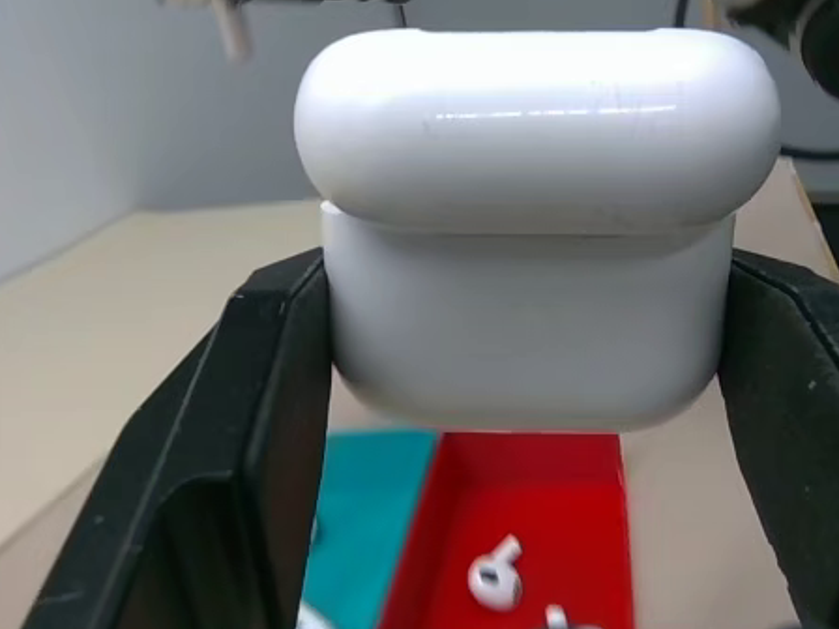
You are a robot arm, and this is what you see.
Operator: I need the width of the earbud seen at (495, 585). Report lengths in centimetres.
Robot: 1.7 cm
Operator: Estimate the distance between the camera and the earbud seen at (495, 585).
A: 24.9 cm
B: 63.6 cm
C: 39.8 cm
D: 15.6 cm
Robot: A
